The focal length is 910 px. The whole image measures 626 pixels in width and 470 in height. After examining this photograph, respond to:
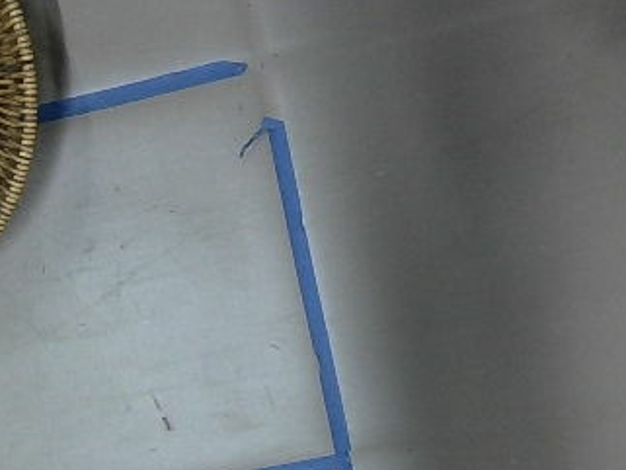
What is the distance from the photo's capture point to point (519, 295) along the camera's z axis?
0.53 metres

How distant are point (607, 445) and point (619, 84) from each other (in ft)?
0.68

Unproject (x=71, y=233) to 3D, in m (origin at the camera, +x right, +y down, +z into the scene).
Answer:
(-0.140, -0.001, 0.521)

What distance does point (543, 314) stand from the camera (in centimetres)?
52.9

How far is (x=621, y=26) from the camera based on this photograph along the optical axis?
50.4 centimetres

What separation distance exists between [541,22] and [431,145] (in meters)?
0.08

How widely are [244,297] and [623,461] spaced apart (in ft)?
0.80

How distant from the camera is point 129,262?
52.4 cm

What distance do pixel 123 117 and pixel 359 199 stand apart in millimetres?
140

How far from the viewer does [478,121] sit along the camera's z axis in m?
0.51

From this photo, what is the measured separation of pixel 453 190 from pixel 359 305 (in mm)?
83

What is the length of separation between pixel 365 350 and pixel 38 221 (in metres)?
0.20

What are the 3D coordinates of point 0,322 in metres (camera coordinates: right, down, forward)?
(-0.186, 0.052, 0.529)

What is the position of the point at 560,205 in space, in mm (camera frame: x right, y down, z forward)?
(136, -15, 519)

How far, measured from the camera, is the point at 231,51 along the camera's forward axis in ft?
1.66

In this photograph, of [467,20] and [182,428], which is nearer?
[467,20]

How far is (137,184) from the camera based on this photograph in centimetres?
51.7

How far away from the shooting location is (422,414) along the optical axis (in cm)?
53.8

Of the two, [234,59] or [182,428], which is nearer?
[234,59]

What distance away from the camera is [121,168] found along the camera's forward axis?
0.52 m
